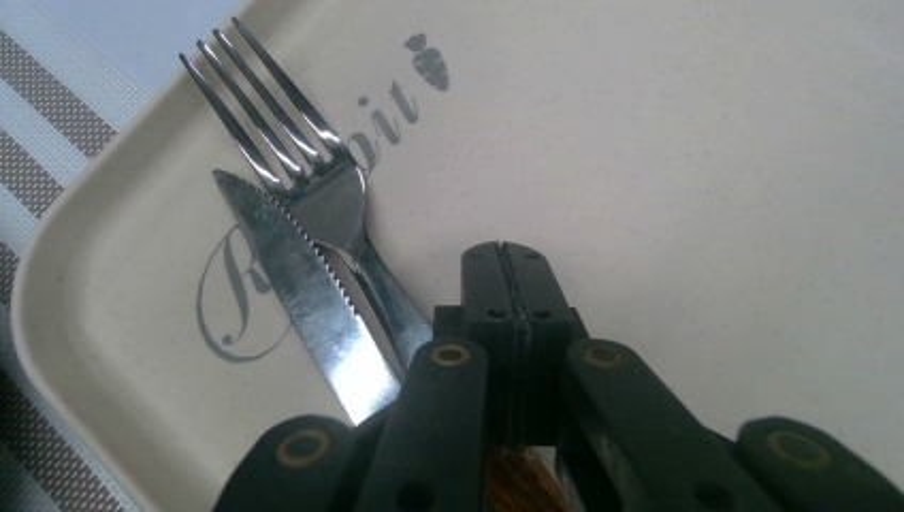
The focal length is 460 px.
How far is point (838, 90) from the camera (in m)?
0.12
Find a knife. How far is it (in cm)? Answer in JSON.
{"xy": [331, 327], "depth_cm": 11.5}
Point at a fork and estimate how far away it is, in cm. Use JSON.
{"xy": [325, 199], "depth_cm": 12.5}
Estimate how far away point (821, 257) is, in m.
0.11
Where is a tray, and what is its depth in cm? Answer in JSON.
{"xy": [657, 139], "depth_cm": 12.1}
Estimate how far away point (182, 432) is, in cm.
11.5
